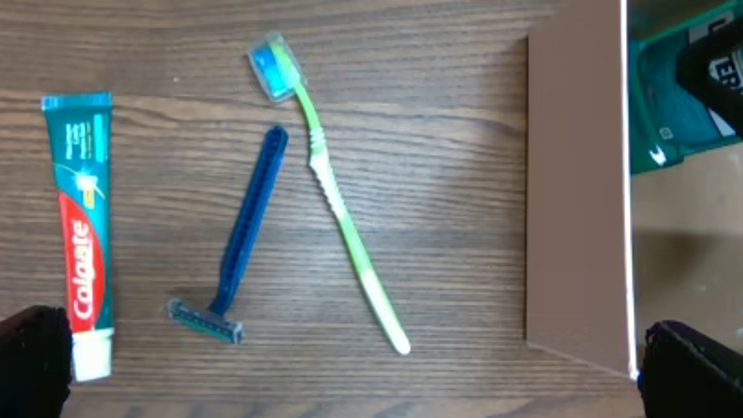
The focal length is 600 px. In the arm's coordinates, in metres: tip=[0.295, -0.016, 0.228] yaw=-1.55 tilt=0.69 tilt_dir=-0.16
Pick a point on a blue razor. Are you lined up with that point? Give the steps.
Blue razor: pixel (206, 320)
Going straight down, the gripper lands at: (282, 287)
Gap right in the image: about -0.039 m
Gap up in the image: about -0.016 m
Image right, in the arm's axes = (cos(yaw), sin(yaw)) = (cos(-1.55), sin(-1.55)) = (0.021, -1.000)
Image up, in the arm's axes = (-sin(yaw), cos(yaw)) = (1.000, 0.021)
Move = gap right * image right + gap up * image up = -0.039 * (0.021, -1.000) + (-0.016) * (1.000, 0.021) = (-0.017, 0.039) m
Goal = tip + move = (0.295, -0.016) + (-0.017, 0.039) = (0.278, 0.023) m
Length of the move = sqrt((-0.017)^2 + 0.039^2) = 0.043 m
Lined up (within 0.02 m)? 0.043 >= 0.02, so no
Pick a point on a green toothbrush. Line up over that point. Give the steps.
Green toothbrush: pixel (274, 65)
Going straight down, the gripper lands at: (282, 287)
Gap right in the image: about -0.010 m
Gap up in the image: about 0.120 m
Image right, in the arm's axes = (cos(yaw), sin(yaw)) = (cos(-1.55), sin(-1.55)) = (0.021, -1.000)
Image up, in the arm's axes = (-sin(yaw), cos(yaw)) = (1.000, 0.021)
Move = gap right * image right + gap up * image up = -0.010 * (0.021, -1.000) + 0.120 * (1.000, 0.021) = (0.120, 0.013) m
Goal = tip + move = (0.295, -0.016) + (0.120, 0.013) = (0.415, -0.003) m
Length of the move = sqrt(0.120^2 + 0.013^2) = 0.121 m
Lined up already (within 0.02 m)? 0.121 >= 0.02, so no
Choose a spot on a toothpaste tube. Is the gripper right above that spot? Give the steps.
Toothpaste tube: pixel (78, 115)
Going straight down, the gripper lands at: (282, 287)
Gap right in the image: about -0.111 m
Gap up in the image: about 0.088 m
Image right, in the arm's axes = (cos(yaw), sin(yaw)) = (cos(-1.55), sin(-1.55)) = (0.021, -1.000)
Image up, in the arm's axes = (-sin(yaw), cos(yaw)) = (1.000, 0.021)
Move = gap right * image right + gap up * image up = -0.111 * (0.021, -1.000) + 0.088 * (1.000, 0.021) = (0.086, 0.113) m
Goal = tip + move = (0.295, -0.016) + (0.086, 0.113) = (0.381, 0.097) m
Length of the move = sqrt(0.086^2 + 0.113^2) = 0.142 m
Lined up (within 0.02 m)? 0.142 >= 0.02, so no
